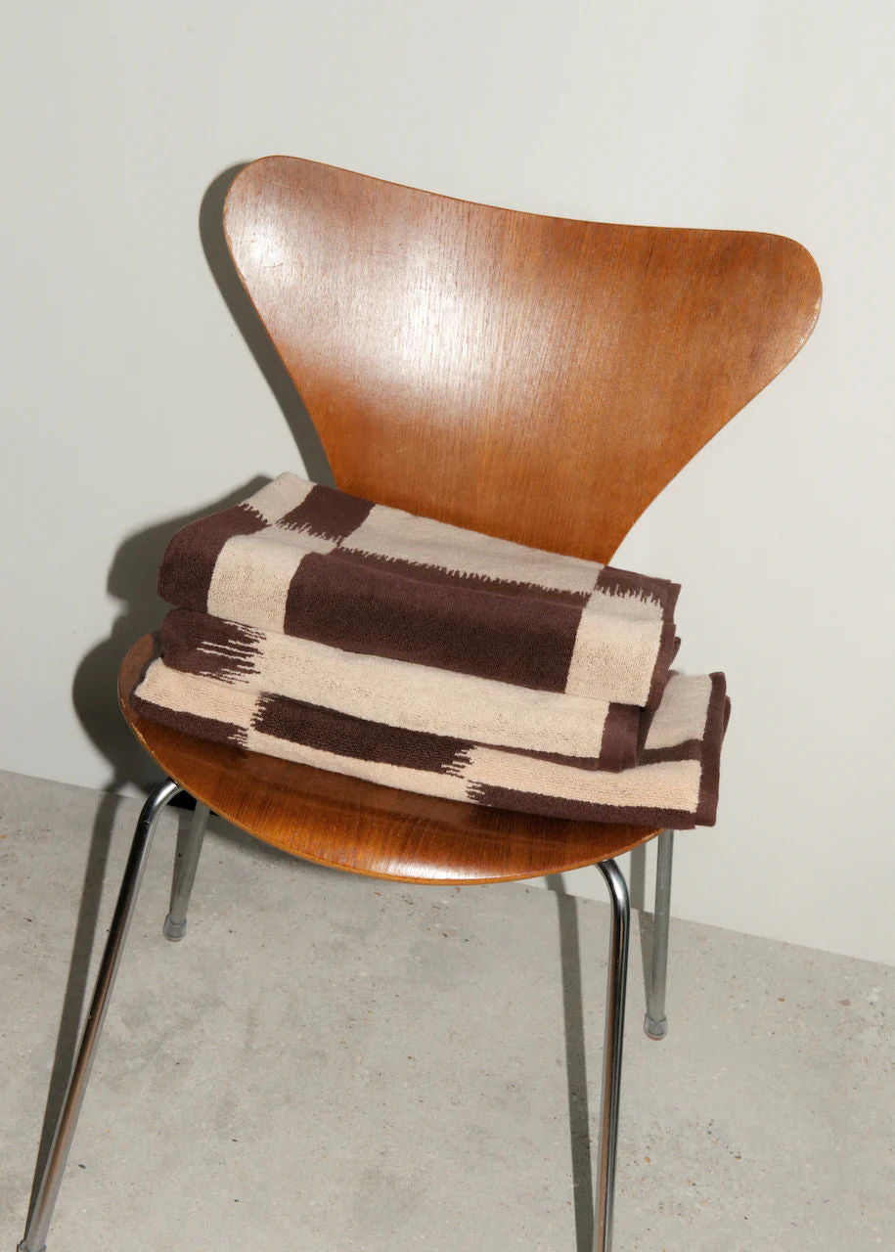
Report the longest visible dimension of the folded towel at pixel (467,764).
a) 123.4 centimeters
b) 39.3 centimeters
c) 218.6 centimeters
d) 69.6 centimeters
b
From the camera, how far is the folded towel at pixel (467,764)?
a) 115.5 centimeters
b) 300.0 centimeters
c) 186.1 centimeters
a
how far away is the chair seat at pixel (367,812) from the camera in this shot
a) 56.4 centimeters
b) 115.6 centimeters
b
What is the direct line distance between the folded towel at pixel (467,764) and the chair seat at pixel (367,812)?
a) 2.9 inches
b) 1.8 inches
a
